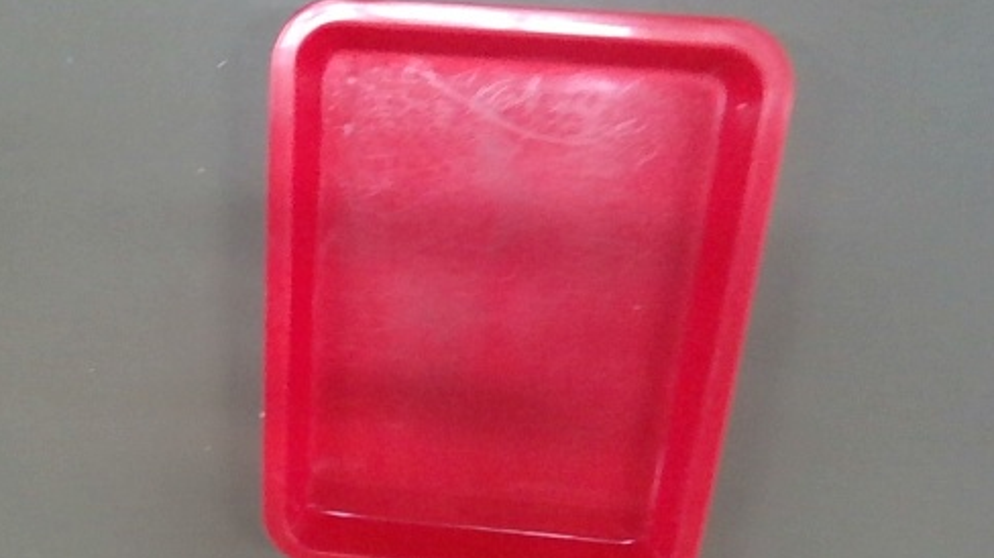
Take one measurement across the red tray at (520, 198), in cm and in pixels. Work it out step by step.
True size ≈ 26.1 cm
Edges: (268, 287), (746, 312)
Size in pixels = √((746 − 268)² + (312 − 287)²) = 479 px
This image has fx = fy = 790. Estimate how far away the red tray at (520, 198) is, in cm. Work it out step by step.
Distance = focal length × true size / size in pixels = 790 × 26.1 / 479 = 43.0 cm
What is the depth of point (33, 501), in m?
0.53
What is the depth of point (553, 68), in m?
0.42
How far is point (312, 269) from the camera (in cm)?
46.5
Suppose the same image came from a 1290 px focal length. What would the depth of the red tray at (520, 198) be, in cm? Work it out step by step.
Distance = focal length × true size / size in pixels = 1290 × 26.1 / 479 = 70.3 cm
